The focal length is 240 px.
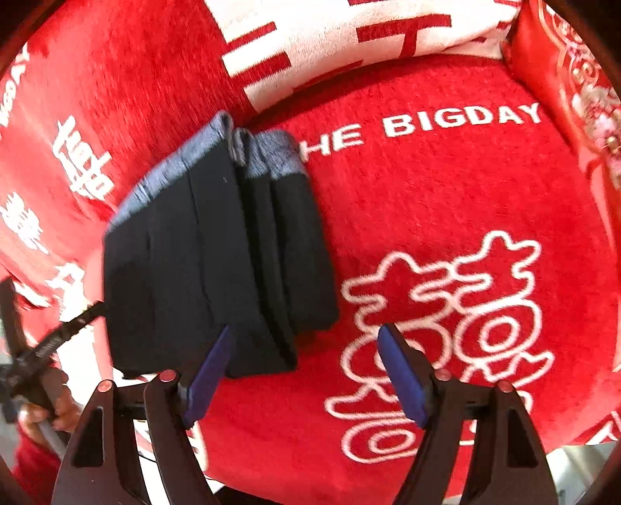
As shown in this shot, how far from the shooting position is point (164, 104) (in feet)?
0.594

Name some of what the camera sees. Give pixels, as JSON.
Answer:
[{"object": "red-and-white cushion", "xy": [349, 43]}, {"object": "pants", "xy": [217, 264]}]

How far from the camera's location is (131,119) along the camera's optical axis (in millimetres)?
183

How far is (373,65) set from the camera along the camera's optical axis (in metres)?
0.205

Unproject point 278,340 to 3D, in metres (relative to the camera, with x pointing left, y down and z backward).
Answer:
(0.019, 0.056, -0.170)

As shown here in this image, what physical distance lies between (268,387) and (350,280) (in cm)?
12.6

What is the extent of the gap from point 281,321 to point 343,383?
7.6cm

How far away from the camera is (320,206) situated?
0.209m

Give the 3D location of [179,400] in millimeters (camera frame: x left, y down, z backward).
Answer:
(43, 47, -64)

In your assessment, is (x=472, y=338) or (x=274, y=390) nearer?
(x=472, y=338)

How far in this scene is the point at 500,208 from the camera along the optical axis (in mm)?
147

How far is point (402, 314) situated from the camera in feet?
0.559

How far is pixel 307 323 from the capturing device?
17.4 cm

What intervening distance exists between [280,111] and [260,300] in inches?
8.77

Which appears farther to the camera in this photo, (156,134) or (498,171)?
(156,134)

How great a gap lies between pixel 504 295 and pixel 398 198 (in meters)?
0.122

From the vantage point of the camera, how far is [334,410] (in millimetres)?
176
